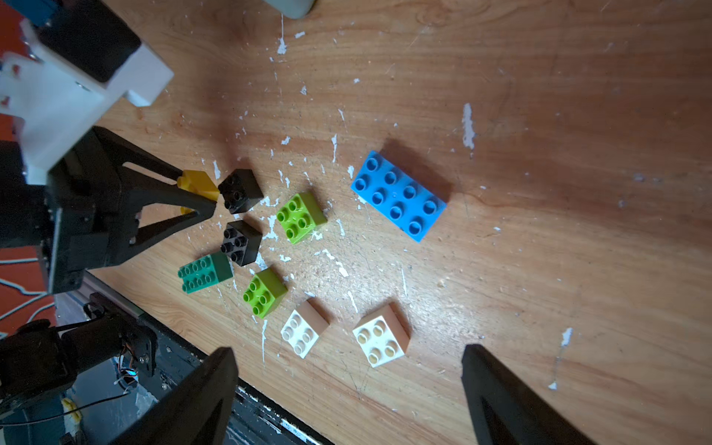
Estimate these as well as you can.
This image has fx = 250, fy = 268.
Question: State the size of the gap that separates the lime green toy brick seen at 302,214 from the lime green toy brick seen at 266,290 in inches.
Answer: 2 inches

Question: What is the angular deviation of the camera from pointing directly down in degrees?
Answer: 26°

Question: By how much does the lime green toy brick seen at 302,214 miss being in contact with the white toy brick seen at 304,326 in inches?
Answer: 2 inches

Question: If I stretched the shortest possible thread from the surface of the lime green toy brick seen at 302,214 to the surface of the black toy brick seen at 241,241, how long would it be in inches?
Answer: 2 inches

